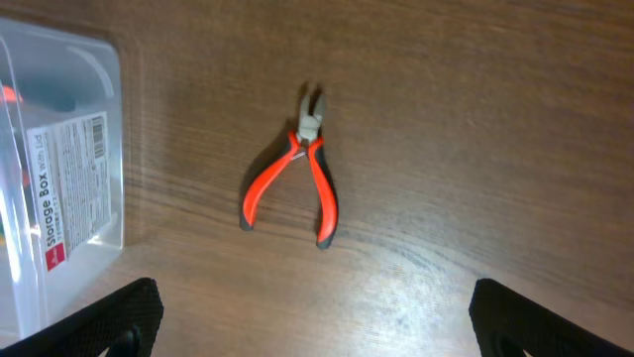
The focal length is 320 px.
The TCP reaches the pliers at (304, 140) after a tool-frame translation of 7 millimetres to the left, 4 millimetres up and 134 millimetres forward.
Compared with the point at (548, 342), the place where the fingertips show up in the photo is higher.
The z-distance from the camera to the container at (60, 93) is 226 millimetres.
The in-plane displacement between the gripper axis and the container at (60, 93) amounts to 181 millimetres to the left and 31 millimetres up.
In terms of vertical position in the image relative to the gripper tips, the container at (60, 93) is further up.
